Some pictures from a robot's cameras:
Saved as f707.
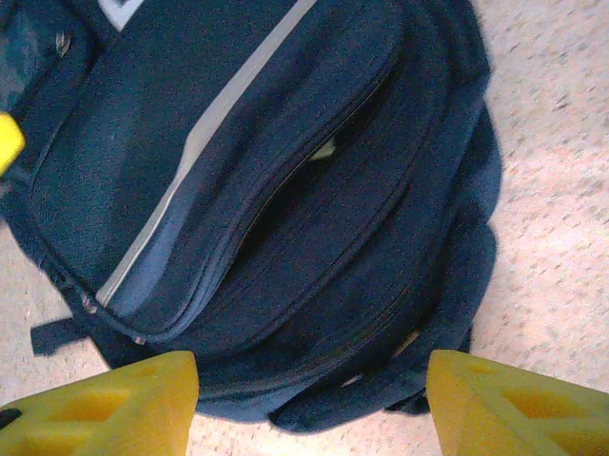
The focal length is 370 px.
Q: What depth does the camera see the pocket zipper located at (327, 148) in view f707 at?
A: Estimated at 19.3 centimeters.
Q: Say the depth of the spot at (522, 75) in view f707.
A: Roughly 21.4 centimeters from the viewpoint.
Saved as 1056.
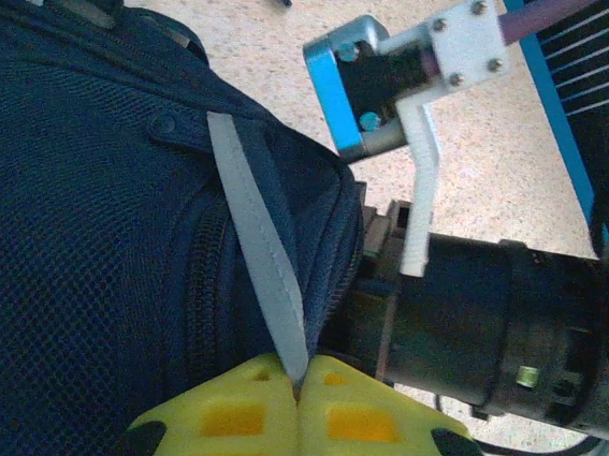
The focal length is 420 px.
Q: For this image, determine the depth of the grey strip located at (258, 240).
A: Its depth is about 9.3 centimeters.
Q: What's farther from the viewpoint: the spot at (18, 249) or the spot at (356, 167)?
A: Looks like the spot at (356, 167).
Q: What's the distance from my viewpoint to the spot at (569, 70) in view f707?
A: It's roughly 20.4 centimeters from the lens.
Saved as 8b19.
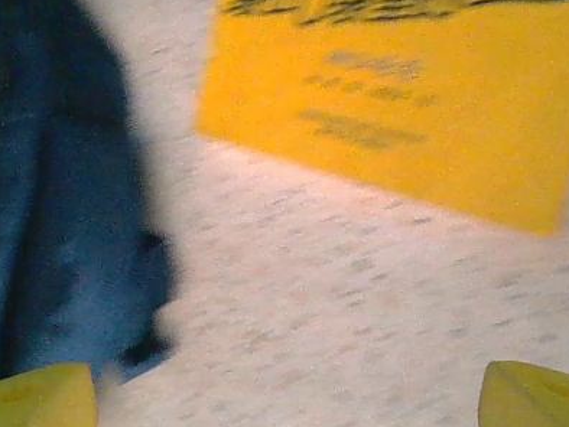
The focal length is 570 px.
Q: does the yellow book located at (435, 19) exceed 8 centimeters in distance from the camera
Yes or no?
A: Yes
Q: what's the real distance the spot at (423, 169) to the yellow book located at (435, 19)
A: approx 4.7 centimeters
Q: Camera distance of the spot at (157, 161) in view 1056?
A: I'd estimate 12.4 centimeters.
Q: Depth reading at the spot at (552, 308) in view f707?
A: It's about 19.4 centimeters away.
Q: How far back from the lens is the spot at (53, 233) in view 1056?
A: Roughly 11.0 centimeters from the viewpoint.
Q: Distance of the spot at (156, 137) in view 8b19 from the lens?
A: It's about 26.1 centimeters away.
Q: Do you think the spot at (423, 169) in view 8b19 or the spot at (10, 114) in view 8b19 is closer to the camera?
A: The spot at (423, 169) in view 8b19 is closest.
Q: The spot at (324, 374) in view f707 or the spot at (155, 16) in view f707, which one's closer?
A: The spot at (324, 374) in view f707 is in front.
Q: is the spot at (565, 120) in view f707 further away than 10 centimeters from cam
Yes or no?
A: Yes
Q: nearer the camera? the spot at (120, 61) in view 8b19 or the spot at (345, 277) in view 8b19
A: The spot at (345, 277) in view 8b19, I think.
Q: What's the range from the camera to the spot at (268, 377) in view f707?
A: The depth is 18.6 centimeters.
